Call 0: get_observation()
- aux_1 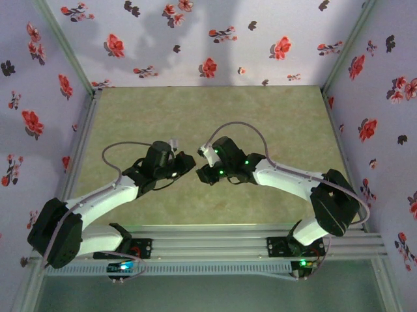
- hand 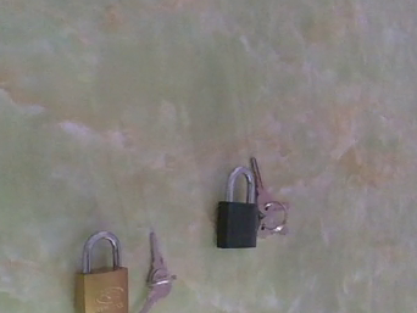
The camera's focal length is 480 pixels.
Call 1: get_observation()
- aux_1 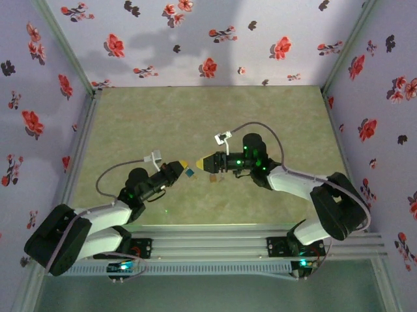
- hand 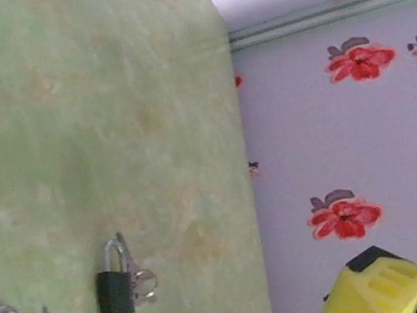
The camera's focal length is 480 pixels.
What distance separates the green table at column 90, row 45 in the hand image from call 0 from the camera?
Close to 22.9 cm.
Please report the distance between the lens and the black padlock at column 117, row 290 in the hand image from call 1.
Approximately 31.0 cm.
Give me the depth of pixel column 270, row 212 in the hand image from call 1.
Its depth is about 81.8 cm.
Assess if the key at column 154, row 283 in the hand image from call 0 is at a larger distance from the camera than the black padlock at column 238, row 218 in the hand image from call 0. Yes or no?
No
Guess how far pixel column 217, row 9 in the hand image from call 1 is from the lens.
84.0 cm or so.
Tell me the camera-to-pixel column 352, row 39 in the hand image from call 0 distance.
Maybe 44.5 cm.
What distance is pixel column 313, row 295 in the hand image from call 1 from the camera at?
Roughly 75.4 cm from the viewpoint.
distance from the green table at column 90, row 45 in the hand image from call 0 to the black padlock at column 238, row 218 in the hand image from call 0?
I'd say 13.0 cm.
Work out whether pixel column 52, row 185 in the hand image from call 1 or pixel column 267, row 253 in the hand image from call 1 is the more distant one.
The farther one is pixel column 267, row 253 in the hand image from call 1.
